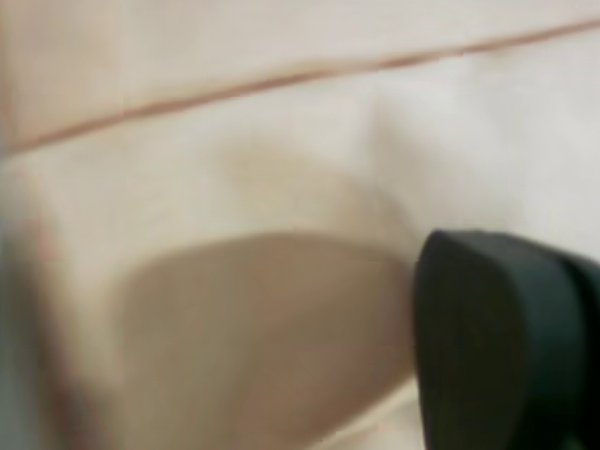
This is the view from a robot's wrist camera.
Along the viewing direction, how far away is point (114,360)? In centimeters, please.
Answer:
It's about 10.2 centimeters away.
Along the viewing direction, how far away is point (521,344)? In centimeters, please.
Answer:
It's about 7.7 centimeters away.
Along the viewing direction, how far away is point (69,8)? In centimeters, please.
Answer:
It's about 10.2 centimeters away.
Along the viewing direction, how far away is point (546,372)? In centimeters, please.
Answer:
It's about 7.5 centimeters away.
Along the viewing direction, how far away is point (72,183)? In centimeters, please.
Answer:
It's about 10.1 centimeters away.
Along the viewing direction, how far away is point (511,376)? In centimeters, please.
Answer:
It's about 7.7 centimeters away.
